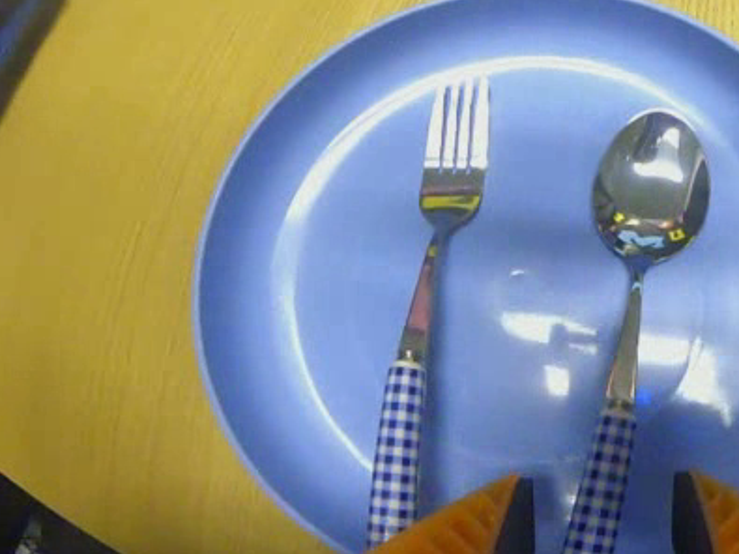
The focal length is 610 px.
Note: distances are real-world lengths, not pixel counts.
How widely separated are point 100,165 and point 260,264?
130 mm

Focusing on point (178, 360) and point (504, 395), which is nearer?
point (504, 395)

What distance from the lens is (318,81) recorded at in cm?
19.9

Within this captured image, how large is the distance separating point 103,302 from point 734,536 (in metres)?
0.241

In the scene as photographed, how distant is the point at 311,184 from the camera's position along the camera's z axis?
20.7 centimetres

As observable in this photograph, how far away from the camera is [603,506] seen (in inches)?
5.42

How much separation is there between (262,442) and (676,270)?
13.7cm

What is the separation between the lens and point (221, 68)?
25.9 centimetres

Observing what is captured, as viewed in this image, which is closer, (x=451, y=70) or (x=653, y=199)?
(x=653, y=199)

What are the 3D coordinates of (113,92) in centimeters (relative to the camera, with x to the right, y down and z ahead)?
(-14.1, -10.0, 28.5)

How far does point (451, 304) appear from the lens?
18.4 centimetres

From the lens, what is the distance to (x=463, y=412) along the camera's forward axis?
0.174m

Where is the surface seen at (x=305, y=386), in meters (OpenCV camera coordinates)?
(-0.021, 0.038, 0.190)

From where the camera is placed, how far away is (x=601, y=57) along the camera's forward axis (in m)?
0.185

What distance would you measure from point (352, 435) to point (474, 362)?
4.5cm

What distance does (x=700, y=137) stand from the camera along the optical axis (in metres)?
0.167

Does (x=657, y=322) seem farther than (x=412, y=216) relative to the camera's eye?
No

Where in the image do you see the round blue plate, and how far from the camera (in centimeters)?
[300,296], 20.0 centimeters
